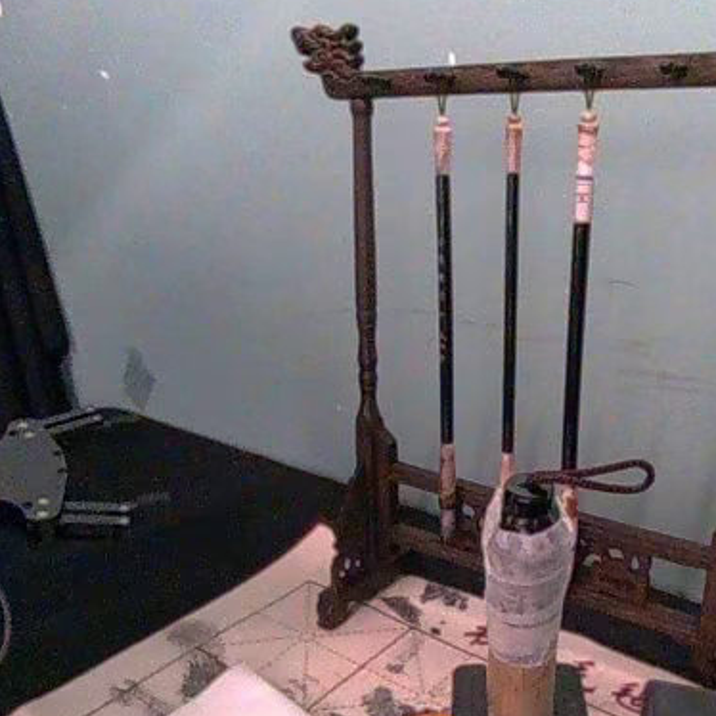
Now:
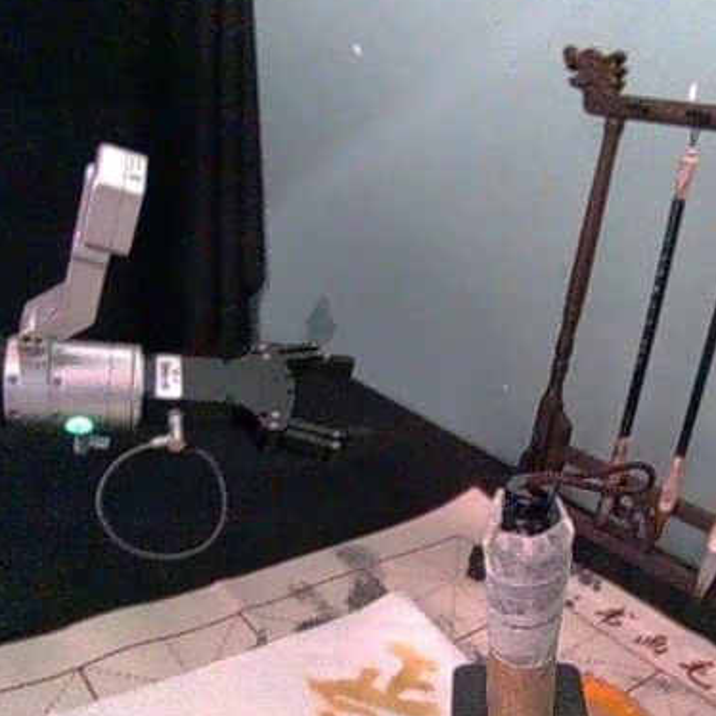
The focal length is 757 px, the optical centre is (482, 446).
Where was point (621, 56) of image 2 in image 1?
[351, 30]
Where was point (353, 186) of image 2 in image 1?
[134, 223]
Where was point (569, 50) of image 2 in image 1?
[296, 32]
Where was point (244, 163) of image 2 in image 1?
[12, 218]
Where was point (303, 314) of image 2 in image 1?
[118, 373]
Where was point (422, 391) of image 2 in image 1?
[256, 428]
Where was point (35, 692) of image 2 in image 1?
out of view
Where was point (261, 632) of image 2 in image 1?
out of view
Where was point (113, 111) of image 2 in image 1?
out of view
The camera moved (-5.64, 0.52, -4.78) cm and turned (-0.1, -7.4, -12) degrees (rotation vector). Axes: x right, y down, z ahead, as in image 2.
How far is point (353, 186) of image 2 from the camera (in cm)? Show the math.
In image 1: (134, 223)
Lens distortion: small
With the camera's turn undone = (134, 223) rotated by (0.1, 7.4, 12) degrees = (296, 177)
Parallax in x = 296 − 353 = -57 px
Pixels from centre = 296 − 482 = -186 px
Depth = (focal length × move right − pixels from centre × move ahead) ÷ parallax = (757 × (-5.64) − (-186) × (-4.78)) ÷ (-57) = (-4269.48 − 889.08) ÷ (-57) = -5158.56 ÷ (-57) = 90.5 cm
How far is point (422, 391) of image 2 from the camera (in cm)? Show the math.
In image 1: (256, 428)
Lens distortion: small
With the camera's turn undone = (256, 428) rotated by (0.1, 7.4, 12) degrees = (367, 392)
Parallax in x = 367 − 422 = -55 px
Pixels from centre = 367 − 482 = -115 px
Depth = (focal length × move right − pixels from centre × move ahead) ÷ parallax = (757 × (-5.64) − (-115) × (-4.78)) ÷ (-55) = (-4269.48 − 549.7) ÷ (-55) = -4819.18 ÷ (-55) = 87.6 cm
